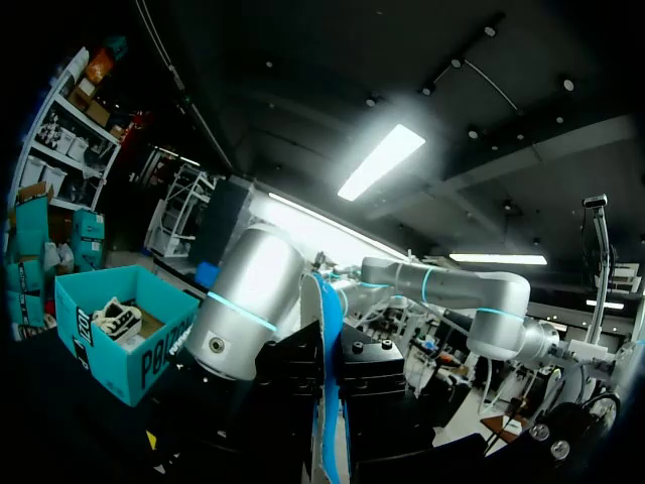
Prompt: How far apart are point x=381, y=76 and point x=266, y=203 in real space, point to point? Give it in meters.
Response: 3.58 m.

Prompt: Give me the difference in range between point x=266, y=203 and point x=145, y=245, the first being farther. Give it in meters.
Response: 1.65 m.

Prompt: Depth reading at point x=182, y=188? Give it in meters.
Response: 3.15 m.

